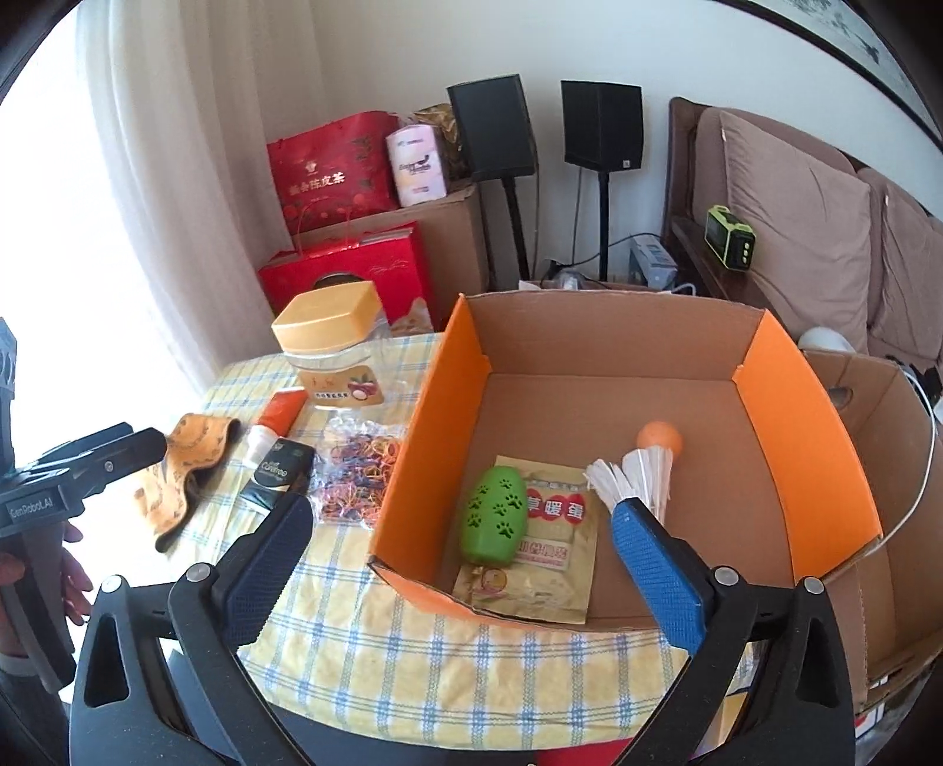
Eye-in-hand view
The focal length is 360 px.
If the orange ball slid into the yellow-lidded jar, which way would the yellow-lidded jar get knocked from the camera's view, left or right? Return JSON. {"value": "left"}
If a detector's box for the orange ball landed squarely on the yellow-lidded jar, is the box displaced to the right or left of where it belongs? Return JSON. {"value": "left"}
